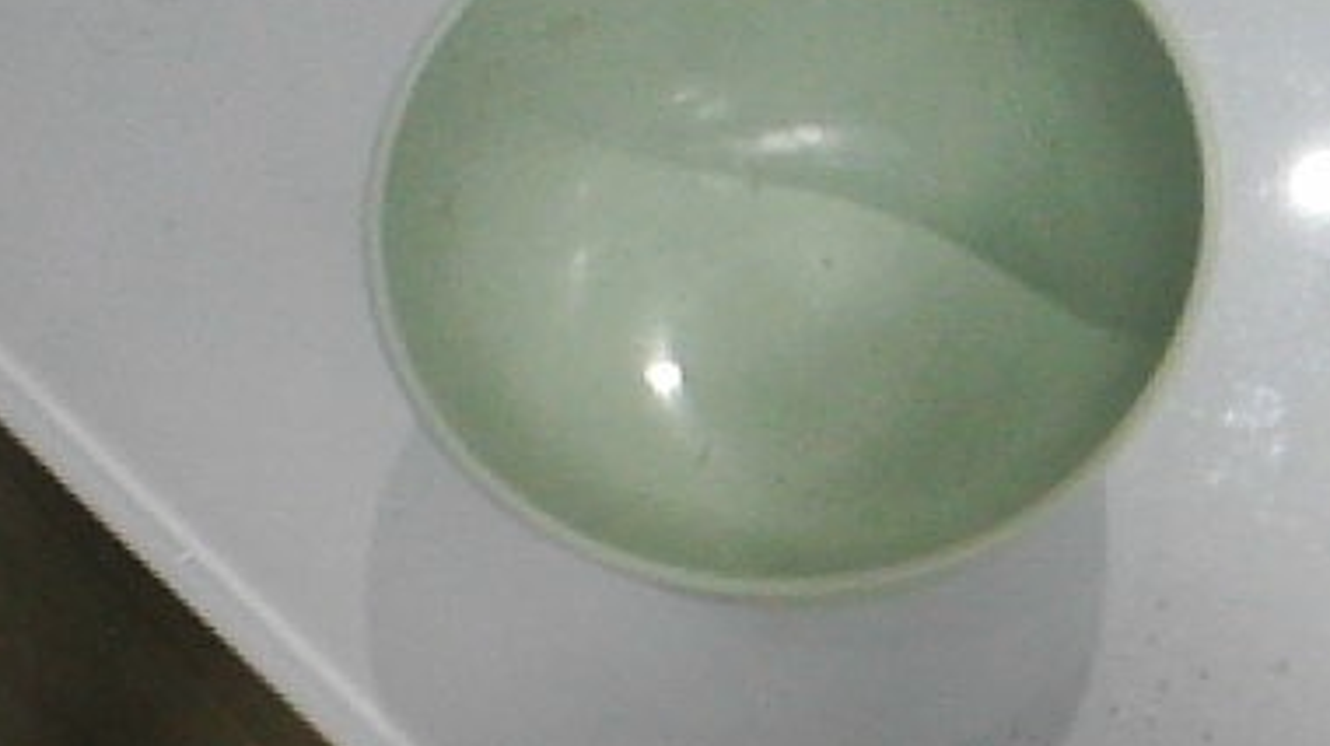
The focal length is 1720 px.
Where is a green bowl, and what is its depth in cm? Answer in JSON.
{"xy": [785, 229], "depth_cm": 31.6}
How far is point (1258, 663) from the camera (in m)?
0.307
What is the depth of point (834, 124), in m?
0.312
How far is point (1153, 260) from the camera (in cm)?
27.9
